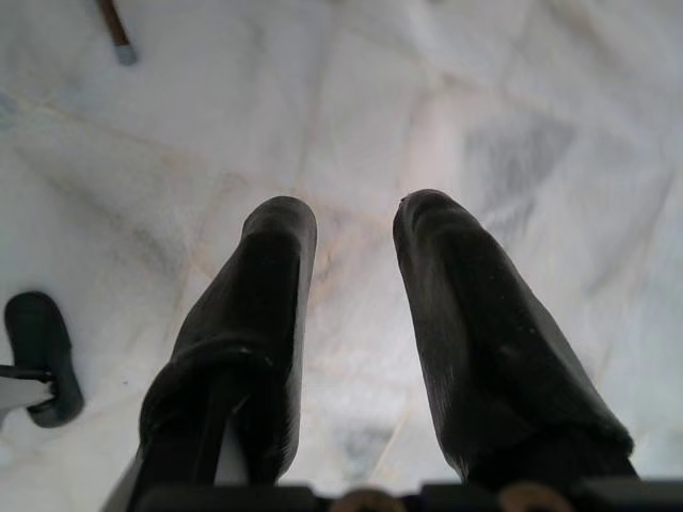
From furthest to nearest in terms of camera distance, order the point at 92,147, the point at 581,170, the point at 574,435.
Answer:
1. the point at 581,170
2. the point at 92,147
3. the point at 574,435

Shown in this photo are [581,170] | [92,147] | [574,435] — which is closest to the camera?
[574,435]

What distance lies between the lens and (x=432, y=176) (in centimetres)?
67.5

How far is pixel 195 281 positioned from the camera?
25.27 inches

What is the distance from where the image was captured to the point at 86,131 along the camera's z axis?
2.037 feet

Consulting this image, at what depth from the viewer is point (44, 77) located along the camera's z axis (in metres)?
0.614

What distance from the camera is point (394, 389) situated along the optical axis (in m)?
0.680

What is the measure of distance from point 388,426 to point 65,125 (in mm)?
661

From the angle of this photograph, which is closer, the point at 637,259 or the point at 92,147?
the point at 92,147

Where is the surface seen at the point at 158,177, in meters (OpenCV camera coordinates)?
(-0.273, -0.105, 0.632)

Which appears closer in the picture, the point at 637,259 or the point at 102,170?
the point at 102,170

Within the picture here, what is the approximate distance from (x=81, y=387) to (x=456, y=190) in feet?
2.094

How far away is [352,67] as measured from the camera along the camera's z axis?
656 mm

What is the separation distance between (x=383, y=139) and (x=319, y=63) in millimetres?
149

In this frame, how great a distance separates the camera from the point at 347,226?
2.190 ft

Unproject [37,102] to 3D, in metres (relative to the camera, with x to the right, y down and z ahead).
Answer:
(-0.439, -0.209, 0.615)

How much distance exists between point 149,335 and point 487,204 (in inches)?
21.82

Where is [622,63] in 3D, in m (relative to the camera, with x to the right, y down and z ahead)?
(0.479, -0.320, 0.746)

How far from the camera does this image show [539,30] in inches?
27.41

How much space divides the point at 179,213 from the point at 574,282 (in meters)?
0.639

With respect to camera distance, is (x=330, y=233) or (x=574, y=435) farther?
(x=330, y=233)

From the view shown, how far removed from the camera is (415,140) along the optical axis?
67.0 centimetres

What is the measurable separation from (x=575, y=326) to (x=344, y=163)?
472mm
